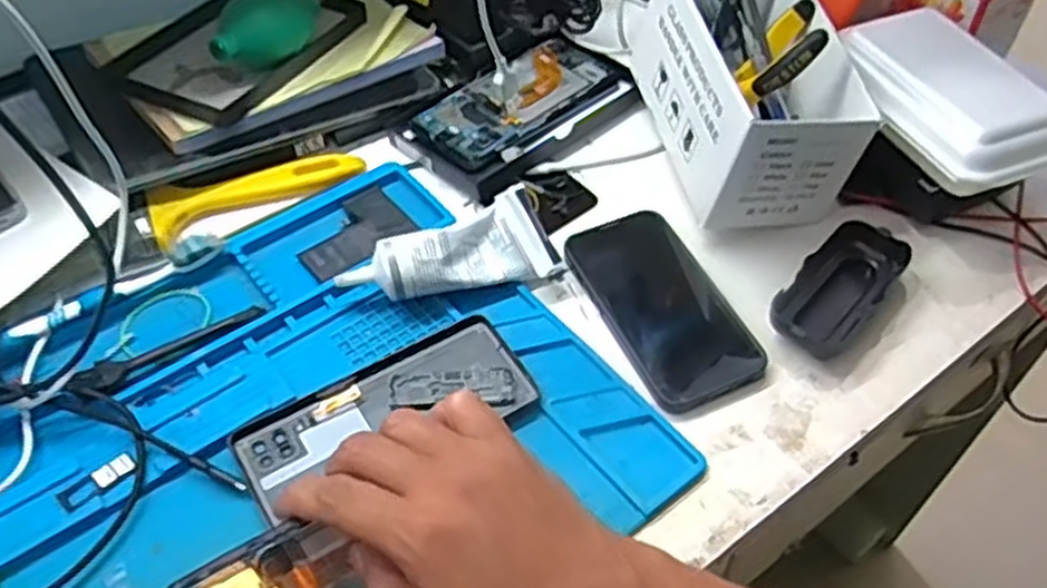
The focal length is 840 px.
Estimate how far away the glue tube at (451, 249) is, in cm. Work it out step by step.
Edge pixels: (337, 286), (531, 210)
Physical span ≈ 13.0 cm
Span in pixels = √((531 − 337)² + (286 − 210)²) = 208 px
Distance = focal length × physical span ÷ span in pixels = 840 × 13.0 ÷ 208 = 52.5 cm
